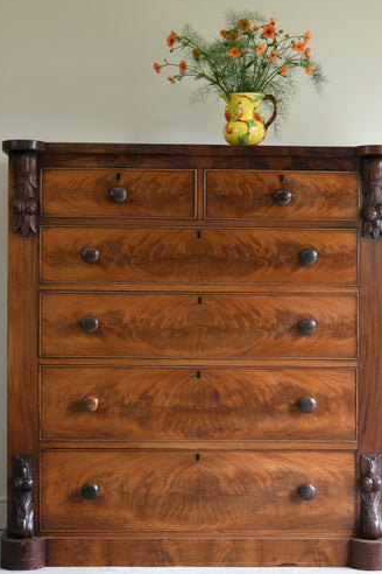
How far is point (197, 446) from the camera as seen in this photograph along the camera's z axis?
246 centimetres

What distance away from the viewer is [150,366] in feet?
8.10

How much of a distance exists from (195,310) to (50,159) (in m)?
0.71

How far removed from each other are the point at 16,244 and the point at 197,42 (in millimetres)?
1194

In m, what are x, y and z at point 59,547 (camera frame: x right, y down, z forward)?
(-0.44, 0.88, 2.46)

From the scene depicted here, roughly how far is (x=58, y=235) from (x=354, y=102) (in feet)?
4.66

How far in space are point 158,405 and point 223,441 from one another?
25cm

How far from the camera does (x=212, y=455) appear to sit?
2.46 metres

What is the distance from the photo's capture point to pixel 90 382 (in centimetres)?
247

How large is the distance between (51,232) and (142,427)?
0.73m

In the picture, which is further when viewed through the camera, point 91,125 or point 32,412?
point 91,125

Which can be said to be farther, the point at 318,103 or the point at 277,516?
the point at 318,103

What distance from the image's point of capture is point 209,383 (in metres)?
2.47

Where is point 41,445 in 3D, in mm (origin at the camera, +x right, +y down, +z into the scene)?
(-506, 533, 2459)

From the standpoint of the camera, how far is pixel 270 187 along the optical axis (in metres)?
2.49

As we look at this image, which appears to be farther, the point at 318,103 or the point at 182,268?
the point at 318,103

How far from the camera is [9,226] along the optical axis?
246cm

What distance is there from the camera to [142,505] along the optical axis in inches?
96.4

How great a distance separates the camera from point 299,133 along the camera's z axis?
121 inches

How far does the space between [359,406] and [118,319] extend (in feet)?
2.87

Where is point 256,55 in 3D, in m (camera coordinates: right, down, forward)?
(0.24, -0.86, 2.72)
